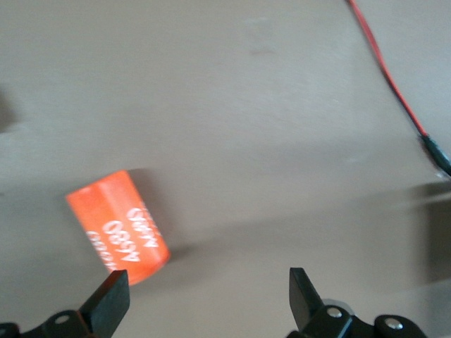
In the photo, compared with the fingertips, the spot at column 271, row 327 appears lower.
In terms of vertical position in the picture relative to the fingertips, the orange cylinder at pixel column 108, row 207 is further up.
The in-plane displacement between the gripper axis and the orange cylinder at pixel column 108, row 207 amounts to 76 mm to the left and 33 mm up.
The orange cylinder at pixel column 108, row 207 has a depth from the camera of 198 mm.
